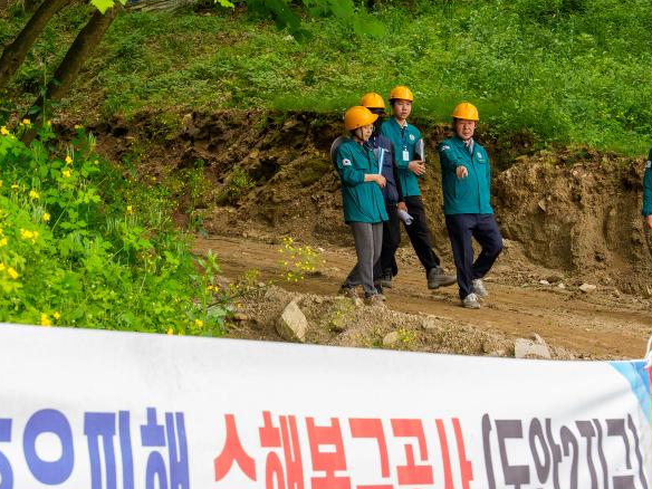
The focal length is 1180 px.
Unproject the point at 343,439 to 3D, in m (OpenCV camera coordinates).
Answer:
(0.06, 0.68, 4.13)

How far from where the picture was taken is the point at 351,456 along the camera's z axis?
4.12m

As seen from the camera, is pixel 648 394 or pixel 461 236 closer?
pixel 648 394

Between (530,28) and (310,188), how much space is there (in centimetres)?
548

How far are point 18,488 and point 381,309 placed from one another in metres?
6.92

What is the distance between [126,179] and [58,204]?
8.24 ft

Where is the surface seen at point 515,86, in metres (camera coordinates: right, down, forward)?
(2.70, -2.26, 17.00)

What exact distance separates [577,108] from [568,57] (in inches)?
108

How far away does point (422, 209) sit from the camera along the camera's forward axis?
12.7m

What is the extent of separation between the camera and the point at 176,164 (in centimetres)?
1820

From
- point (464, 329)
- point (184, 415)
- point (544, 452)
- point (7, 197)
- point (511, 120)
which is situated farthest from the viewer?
point (511, 120)

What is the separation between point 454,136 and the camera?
12.3 meters

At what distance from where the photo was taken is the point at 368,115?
37.1 feet

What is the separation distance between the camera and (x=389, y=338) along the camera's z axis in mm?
9647

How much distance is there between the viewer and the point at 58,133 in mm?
19569

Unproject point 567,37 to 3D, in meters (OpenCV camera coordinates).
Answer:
(3.96, -3.40, 19.58)

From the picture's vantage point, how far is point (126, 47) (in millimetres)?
21578

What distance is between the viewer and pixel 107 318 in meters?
6.97

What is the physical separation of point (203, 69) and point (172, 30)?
2510 mm

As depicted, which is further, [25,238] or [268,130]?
[268,130]

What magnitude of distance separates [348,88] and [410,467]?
558 inches

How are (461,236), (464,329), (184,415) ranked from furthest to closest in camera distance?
(461,236) → (464,329) → (184,415)

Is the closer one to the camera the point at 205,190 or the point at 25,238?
the point at 25,238
